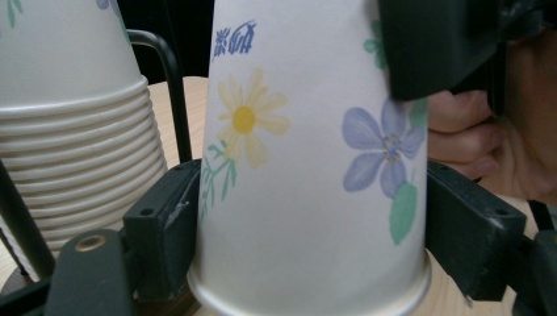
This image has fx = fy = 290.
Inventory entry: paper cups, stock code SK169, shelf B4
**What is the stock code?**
SK169

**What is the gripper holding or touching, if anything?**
The gripper has an upside-down floral paper cup between its jaws.

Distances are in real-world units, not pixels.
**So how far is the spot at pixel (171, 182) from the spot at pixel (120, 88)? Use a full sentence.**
A straight line from the spot at pixel (171, 182) to the spot at pixel (120, 88) would be 0.057 meters long.

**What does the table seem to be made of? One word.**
Wood

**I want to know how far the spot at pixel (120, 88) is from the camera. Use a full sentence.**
Along the camera's viewing axis, the spot at pixel (120, 88) is 0.111 meters out.

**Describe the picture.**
A close-up shows a white flower-patterned paper cup upside down between dark gripper jaws, with a stack of similar cups in a holder on the left and a person's hand on the right.

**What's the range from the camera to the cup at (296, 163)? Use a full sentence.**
The cup at (296, 163) has a depth from the camera of 0.054 meters.

